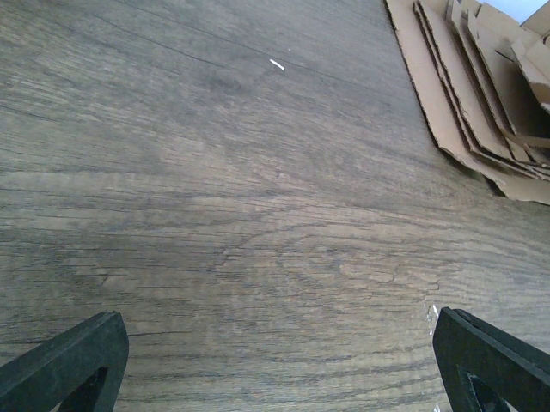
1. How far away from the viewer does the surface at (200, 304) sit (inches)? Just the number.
6.8
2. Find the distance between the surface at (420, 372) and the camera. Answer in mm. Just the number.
216
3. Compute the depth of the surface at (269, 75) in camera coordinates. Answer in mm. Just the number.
276
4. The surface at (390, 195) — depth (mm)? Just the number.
278
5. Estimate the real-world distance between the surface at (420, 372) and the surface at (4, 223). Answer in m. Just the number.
0.246
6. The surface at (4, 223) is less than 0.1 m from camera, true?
no
